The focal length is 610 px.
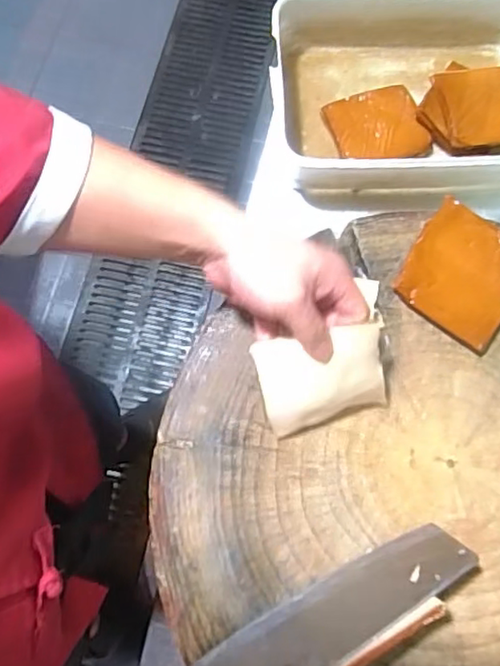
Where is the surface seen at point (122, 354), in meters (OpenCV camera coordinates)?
(-0.296, 0.041, 1.462)

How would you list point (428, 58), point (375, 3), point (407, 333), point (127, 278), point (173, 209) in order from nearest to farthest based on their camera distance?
point (173, 209), point (407, 333), point (375, 3), point (428, 58), point (127, 278)

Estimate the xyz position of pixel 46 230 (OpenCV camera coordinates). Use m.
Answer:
(-0.133, -0.069, 0.400)

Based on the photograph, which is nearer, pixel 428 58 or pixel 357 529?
pixel 357 529

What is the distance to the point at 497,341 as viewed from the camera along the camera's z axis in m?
0.532

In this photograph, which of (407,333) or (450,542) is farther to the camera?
(407,333)

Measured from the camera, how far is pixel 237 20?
5.296 ft

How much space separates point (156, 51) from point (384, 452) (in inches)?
69.08

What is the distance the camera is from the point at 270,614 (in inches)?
19.18

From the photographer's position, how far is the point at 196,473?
0.511m

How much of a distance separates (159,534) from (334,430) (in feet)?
0.520

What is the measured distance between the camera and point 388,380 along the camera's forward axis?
533mm

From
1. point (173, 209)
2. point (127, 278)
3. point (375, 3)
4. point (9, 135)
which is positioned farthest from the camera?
point (127, 278)

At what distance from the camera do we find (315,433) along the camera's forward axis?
52.4 cm

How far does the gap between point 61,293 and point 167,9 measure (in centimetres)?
107.7

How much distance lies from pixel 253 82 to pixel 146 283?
2.074ft

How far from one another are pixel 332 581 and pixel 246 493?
0.089m

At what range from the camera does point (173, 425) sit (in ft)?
1.683

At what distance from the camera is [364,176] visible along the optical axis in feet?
1.970

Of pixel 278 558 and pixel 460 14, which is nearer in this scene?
pixel 278 558

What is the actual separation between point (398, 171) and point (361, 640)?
0.392m

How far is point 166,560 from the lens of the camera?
50.0 cm

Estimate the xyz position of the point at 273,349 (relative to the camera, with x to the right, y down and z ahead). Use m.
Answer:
(0.018, 0.010, 0.467)
